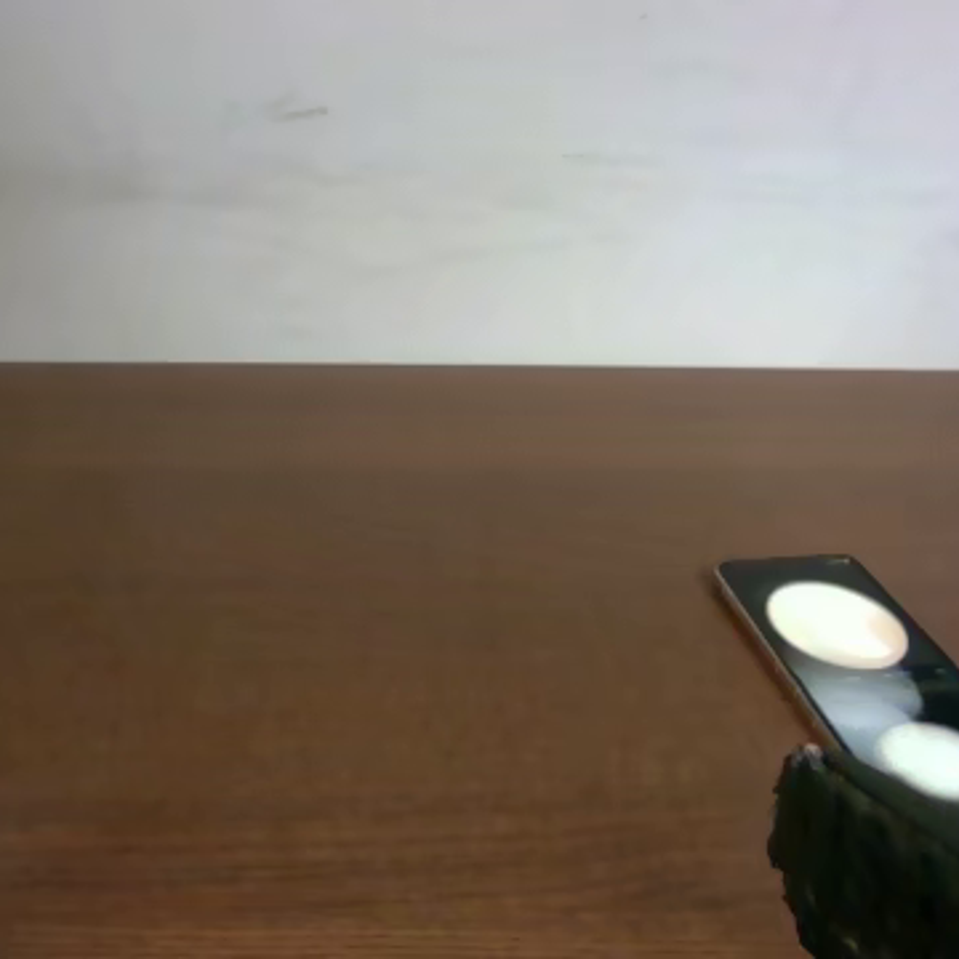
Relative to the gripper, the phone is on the right.
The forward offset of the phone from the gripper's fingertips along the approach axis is 19 cm.
